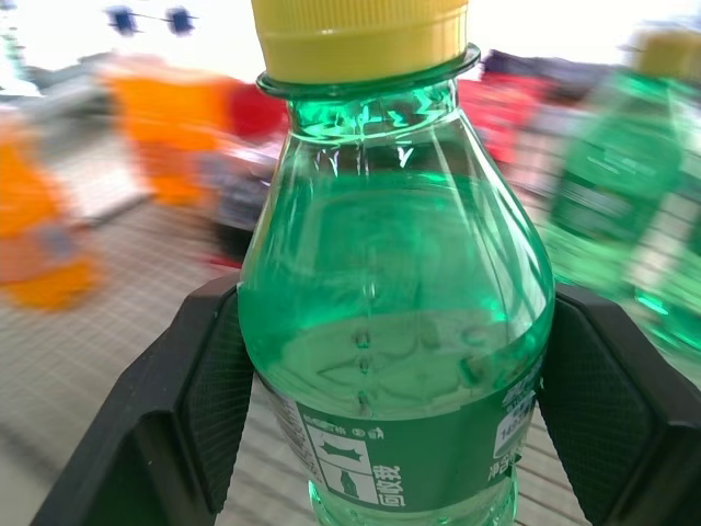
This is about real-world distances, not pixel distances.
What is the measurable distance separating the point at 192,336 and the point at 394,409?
0.110 ft

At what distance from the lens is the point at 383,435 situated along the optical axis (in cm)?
6.9

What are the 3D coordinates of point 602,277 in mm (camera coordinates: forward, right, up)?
(230, 137, -8)

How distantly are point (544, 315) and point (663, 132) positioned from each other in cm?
17.4

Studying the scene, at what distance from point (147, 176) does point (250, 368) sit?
352mm

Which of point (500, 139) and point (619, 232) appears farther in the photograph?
point (500, 139)

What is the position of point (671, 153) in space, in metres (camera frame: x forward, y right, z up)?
(0.192, 0.145, 0.049)

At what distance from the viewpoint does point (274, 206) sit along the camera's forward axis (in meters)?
0.07

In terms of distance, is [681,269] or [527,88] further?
[527,88]

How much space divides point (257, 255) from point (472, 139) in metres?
0.04

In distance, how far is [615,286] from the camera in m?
0.24

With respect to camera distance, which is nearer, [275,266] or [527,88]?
[275,266]

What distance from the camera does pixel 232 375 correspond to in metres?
0.07

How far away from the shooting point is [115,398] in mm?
59

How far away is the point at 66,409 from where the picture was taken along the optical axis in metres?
0.24

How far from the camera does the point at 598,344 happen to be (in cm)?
6.8

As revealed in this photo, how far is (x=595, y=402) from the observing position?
0.07 metres
